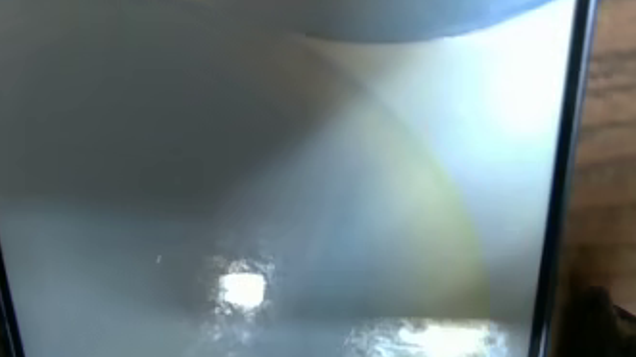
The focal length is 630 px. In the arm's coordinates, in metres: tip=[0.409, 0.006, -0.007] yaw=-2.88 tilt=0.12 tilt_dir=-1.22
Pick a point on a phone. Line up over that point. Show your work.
Phone: pixel (264, 12)
Spot straight below the gripper: (300, 331)
Offset right in the image ~ -0.004 m
Offset up in the image ~ 0.050 m
Image right, in the arm's axes = (cos(yaw), sin(yaw)) = (cos(-2.88), sin(-2.88)) = (-0.966, -0.259)
Image up, in the arm's axes = (-sin(yaw), cos(yaw)) = (0.259, -0.966)
Move = offset right * image right + offset up * image up = -0.004 * (-0.966, -0.259) + 0.050 * (0.259, -0.966) = (0.017, -0.047) m
New position = tip + move = (0.409, 0.006) + (0.017, -0.047) = (0.426, -0.041) m
Length of the move = sqrt(0.017**2 + (-0.047)**2) = 0.050 m
Already lined up (within 0.02 m)? 0.050 >= 0.02, so no
